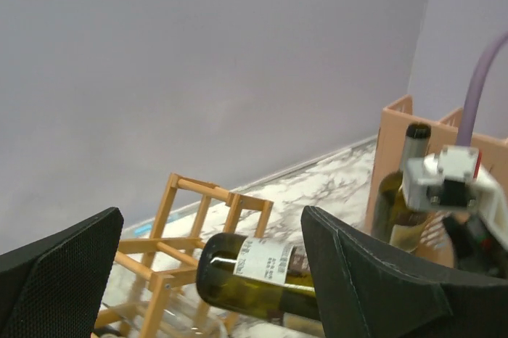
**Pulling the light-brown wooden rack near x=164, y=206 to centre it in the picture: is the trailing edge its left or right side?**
left

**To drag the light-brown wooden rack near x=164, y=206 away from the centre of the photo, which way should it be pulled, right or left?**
left

